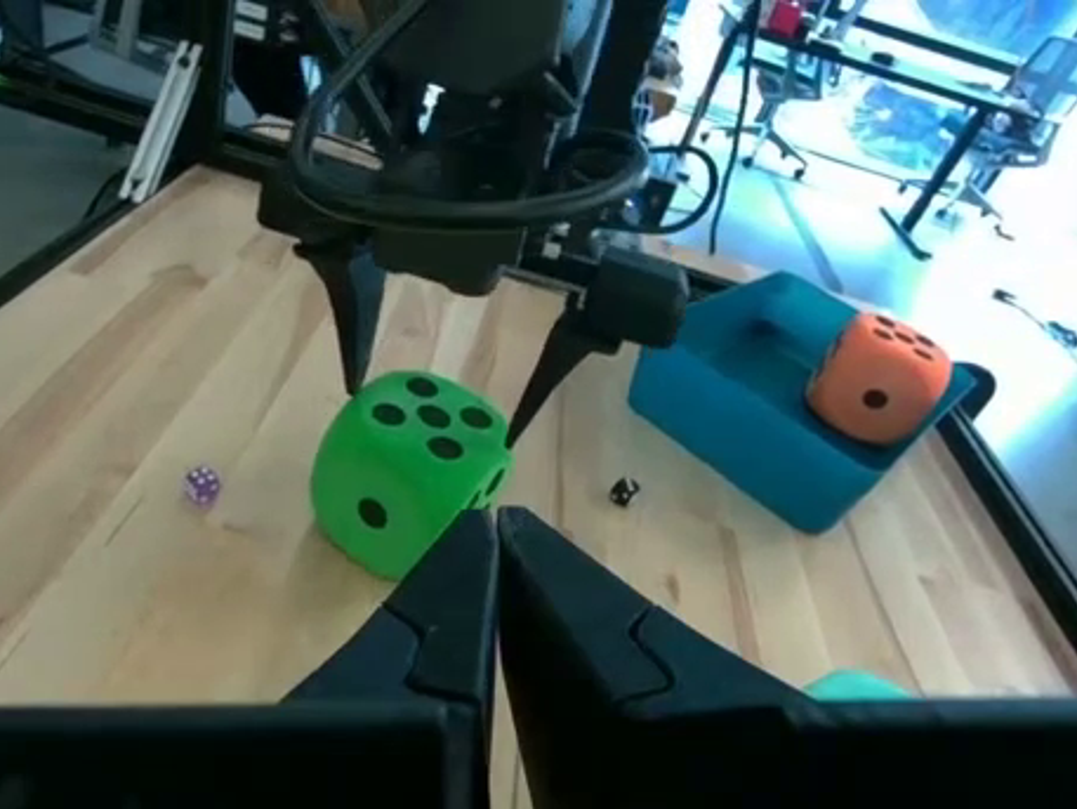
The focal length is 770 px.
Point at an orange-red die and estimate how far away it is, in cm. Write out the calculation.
Location: (877, 387)
Endpoints: (846, 433), (914, 331)
Size in the image = √((914 - 846)² + (433 - 331)²) = 123 px
Real size ≈ 9.5 cm
Distance = focal length · real size / size in the image = 770 · 9.5 / 123 = 59.5 cm
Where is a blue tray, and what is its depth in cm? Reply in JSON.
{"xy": [719, 385], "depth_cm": 51.4}
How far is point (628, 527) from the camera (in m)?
0.474
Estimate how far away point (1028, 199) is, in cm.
406.8
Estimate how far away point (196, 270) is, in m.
0.582
